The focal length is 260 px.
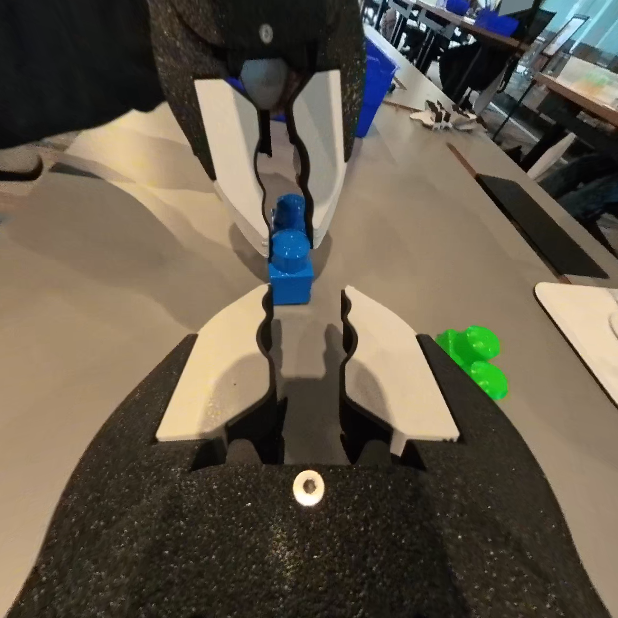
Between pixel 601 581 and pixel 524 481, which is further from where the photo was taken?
pixel 601 581

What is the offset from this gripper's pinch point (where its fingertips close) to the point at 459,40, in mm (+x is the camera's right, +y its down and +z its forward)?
(1403, -2496, 2273)

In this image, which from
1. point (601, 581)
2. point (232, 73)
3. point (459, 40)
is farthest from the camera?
point (459, 40)

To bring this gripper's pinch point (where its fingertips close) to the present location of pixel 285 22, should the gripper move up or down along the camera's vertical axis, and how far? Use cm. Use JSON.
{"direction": "up", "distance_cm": 11.3}

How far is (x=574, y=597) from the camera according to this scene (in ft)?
0.129

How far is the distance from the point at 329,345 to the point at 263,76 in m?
0.172

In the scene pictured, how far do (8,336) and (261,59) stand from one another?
21.3cm

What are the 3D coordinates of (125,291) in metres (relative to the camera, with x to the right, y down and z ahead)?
(-0.136, -0.013, 0.192)

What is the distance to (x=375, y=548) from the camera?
1.62 inches

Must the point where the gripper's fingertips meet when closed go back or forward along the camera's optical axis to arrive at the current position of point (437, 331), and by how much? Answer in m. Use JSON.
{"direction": "forward", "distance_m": 0.097}

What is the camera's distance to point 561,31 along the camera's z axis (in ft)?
8.189

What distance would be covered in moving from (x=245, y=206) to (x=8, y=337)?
0.165 m

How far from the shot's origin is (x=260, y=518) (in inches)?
1.74

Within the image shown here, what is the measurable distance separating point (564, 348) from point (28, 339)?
1.462ft

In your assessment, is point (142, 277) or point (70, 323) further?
point (142, 277)

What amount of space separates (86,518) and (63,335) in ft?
0.545

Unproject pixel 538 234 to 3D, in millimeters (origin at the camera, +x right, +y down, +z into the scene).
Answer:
(356, -115, 401)

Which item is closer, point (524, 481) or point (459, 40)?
point (524, 481)

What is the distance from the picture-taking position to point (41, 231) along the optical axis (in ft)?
0.672

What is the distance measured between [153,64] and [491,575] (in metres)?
0.278

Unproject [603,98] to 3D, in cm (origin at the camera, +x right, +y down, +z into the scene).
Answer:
(165.8, -118.3, 146.0)

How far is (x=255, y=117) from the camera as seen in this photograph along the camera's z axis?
0.423 ft

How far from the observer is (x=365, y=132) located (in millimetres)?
452

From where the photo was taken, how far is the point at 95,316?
0.176m

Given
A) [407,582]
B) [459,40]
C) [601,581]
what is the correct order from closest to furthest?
[407,582]
[601,581]
[459,40]

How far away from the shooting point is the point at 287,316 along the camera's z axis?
212mm

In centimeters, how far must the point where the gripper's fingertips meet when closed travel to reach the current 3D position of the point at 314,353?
7.1
